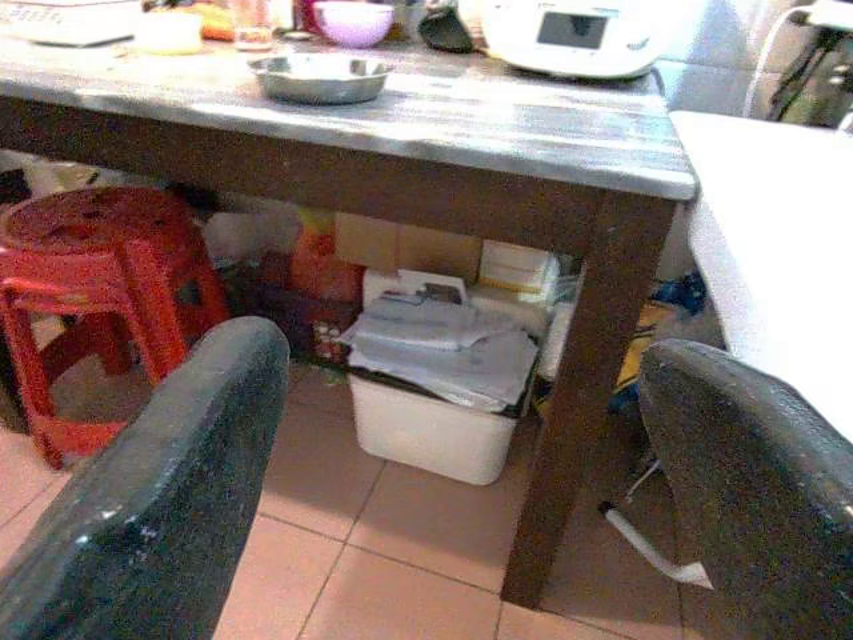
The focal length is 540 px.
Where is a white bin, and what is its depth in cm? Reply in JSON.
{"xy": [435, 402], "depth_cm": 93.5}
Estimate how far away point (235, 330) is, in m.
0.090
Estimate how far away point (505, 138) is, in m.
0.489
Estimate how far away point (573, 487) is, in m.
0.679
